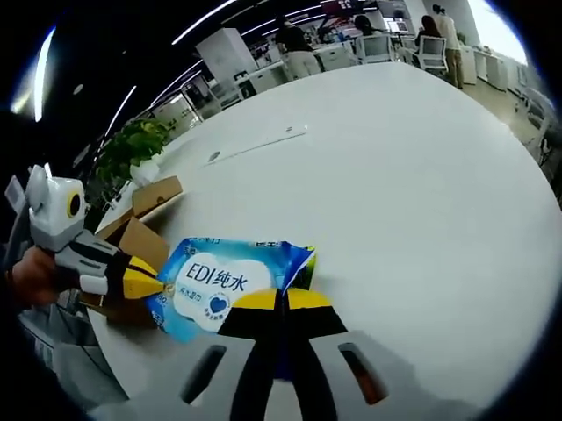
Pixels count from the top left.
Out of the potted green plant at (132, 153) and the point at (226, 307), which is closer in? point at (226, 307)
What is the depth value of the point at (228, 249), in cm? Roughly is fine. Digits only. 16
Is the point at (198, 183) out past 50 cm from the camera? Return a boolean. false
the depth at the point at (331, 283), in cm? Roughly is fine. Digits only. 15
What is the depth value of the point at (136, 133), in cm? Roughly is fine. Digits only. 50
